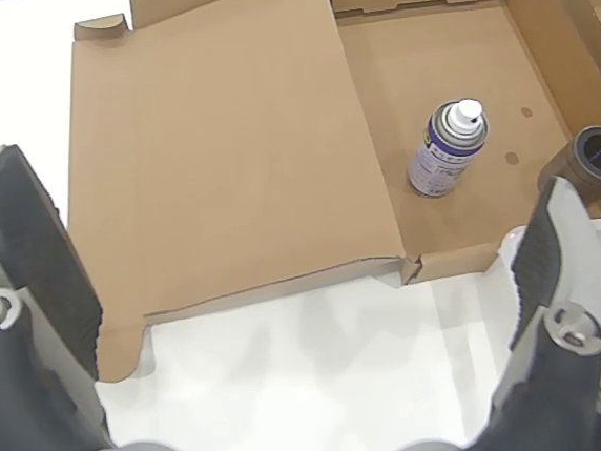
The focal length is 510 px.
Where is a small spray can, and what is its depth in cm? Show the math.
Pixel: (458, 129)
Endpoints: (425, 132), (471, 160)
Size in pixels = sqrt((471 - 425)**2 + (160 - 132)**2) = 54 px
True size ~ 4.0 cm
Distance from the camera = focal length * true size / size in pixels = 510 * 4.0 / 54 = 37.8 cm
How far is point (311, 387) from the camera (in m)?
0.382
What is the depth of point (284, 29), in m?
0.478
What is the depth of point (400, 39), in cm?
53.8
